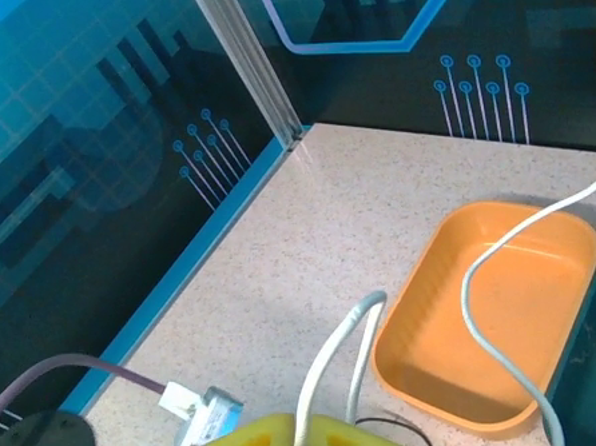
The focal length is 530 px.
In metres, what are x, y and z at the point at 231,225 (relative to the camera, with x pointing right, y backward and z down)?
(-0.108, -0.857, 0.004)

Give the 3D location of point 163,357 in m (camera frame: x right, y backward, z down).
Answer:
(-0.186, -0.716, 0.187)

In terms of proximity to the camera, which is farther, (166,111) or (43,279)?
(166,111)

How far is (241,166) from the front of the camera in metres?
0.934

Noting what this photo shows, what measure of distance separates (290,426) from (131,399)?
2.223 feet

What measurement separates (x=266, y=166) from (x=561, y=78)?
496mm

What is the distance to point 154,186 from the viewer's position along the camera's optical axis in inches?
31.71

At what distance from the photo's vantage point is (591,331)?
0.471 m

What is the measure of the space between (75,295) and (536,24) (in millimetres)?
681

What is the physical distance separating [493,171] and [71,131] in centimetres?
56.0

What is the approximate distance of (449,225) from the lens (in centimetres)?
58.6

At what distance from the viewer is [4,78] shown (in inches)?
24.53

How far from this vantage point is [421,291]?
568 mm

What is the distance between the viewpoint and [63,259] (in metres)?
0.717

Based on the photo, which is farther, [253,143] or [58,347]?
[253,143]

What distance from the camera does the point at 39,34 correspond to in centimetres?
64.3

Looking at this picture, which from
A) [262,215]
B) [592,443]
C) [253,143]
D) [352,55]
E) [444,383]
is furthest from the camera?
[253,143]

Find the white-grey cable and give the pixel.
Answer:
(318,371)
